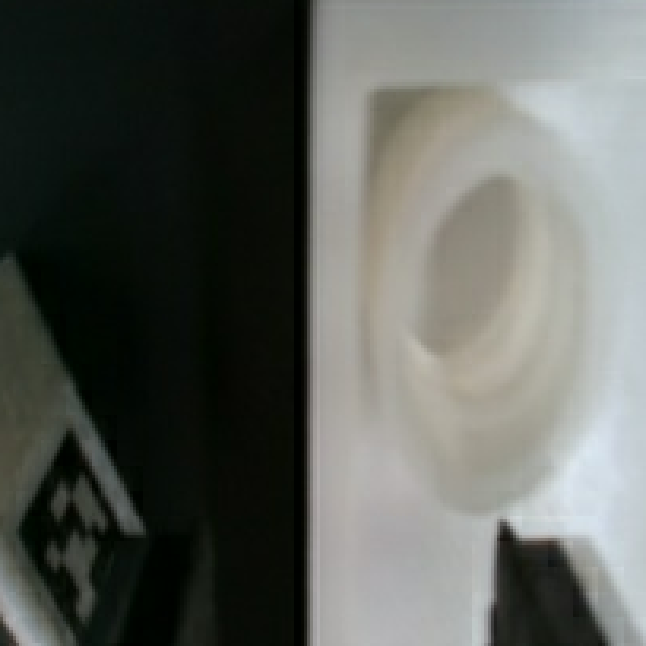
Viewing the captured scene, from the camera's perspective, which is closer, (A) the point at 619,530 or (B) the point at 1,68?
(B) the point at 1,68

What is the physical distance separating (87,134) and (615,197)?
98mm

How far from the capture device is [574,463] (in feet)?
0.346

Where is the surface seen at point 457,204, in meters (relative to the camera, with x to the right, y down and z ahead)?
(0.025, -0.013, 0.094)

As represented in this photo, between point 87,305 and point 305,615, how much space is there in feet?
0.196

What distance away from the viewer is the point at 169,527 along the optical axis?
0.108m

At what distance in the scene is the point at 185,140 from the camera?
9.2 centimetres

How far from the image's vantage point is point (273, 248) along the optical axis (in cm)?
9.7

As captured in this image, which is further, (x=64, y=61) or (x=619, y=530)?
(x=619, y=530)

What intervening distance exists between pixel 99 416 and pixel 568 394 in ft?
0.313

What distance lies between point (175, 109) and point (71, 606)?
0.052m

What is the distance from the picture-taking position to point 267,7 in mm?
88

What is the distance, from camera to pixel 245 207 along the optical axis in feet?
0.311

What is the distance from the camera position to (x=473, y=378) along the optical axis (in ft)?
0.337

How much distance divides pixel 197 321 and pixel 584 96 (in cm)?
7.7

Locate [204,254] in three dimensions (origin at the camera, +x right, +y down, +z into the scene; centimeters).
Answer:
(-2.3, -0.7, 9.6)

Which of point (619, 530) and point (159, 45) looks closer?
point (159, 45)

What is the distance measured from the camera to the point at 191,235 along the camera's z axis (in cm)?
9.5

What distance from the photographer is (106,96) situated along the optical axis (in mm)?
90

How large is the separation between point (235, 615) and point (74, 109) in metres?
0.068

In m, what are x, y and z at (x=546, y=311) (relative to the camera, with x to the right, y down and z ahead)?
(0.044, -0.001, 0.099)
